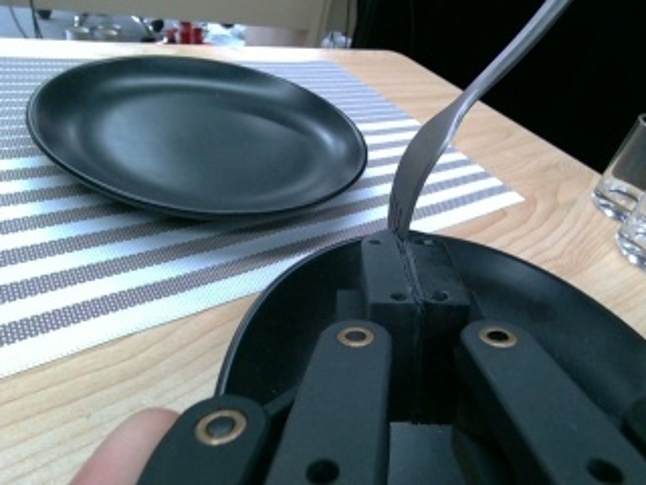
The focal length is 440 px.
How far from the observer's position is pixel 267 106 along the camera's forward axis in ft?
1.222

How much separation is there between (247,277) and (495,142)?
350mm

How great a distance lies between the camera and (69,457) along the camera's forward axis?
6.14 inches

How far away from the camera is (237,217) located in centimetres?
23.2

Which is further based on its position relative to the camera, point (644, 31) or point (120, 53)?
point (644, 31)

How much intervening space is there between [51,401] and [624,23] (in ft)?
3.998

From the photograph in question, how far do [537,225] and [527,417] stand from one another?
0.334m

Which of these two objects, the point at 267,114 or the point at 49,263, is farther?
the point at 267,114

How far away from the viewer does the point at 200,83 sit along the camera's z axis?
366 millimetres

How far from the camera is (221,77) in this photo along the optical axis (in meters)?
0.374

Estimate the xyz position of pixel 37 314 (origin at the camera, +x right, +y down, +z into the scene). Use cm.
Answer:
(-12.0, 3.0, 19.5)

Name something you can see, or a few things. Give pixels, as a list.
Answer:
- metal fork (459, 112)

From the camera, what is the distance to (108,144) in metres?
0.286

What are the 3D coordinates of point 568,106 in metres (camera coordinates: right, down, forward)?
(0.638, -0.355, 1.082)

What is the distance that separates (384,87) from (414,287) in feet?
1.549

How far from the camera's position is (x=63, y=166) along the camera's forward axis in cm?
23.1

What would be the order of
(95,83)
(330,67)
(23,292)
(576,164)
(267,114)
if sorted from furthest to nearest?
1. (330,67)
2. (576,164)
3. (267,114)
4. (95,83)
5. (23,292)

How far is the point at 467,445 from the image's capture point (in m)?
0.072
